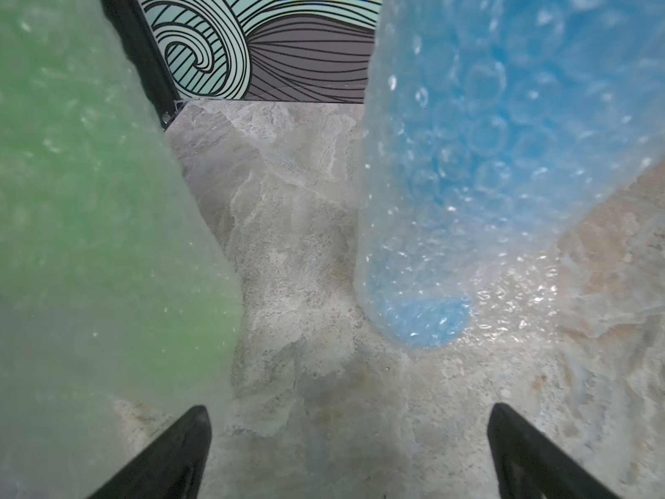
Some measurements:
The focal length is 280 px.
<question>Say which is nearer to the lens: the spot at pixel (493, 383) or the spot at pixel (348, 188).</question>
<answer>The spot at pixel (493, 383)</answer>
<question>what depth is the spot at pixel (535, 375) at
Answer in cm.</question>
<answer>16 centimetres</answer>
<question>The spot at pixel (123, 426) is how far from the camera in cm?</question>
<answer>16 centimetres</answer>
<question>What's the camera's distance to the spot at pixel (650, 188) in cm?</question>
<answer>24 centimetres</answer>
